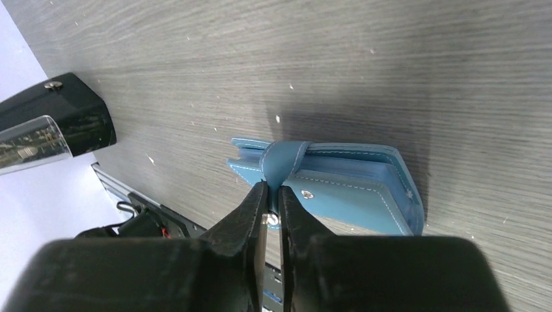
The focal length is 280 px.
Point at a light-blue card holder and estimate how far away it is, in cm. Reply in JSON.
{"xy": [349, 180], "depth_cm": 13.8}
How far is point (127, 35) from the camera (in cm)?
27.2
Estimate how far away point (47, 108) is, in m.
0.383
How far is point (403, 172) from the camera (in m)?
0.141
